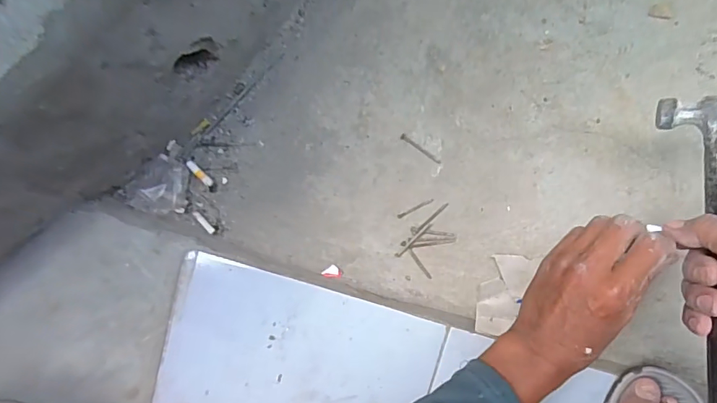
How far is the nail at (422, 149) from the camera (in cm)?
50.4
